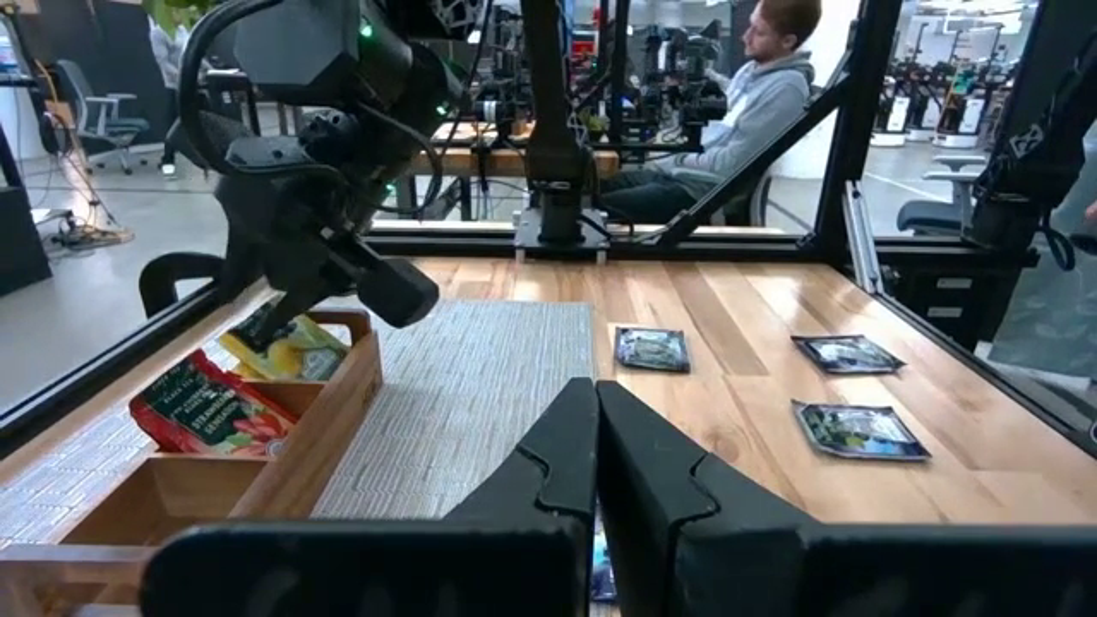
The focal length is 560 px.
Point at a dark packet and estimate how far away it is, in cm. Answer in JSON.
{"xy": [648, 348], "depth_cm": 51.2}
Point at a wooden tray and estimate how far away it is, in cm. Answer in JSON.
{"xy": [71, 576], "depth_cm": 21.5}
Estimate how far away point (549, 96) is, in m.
0.64
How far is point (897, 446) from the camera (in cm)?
38.2
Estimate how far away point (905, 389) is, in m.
0.45
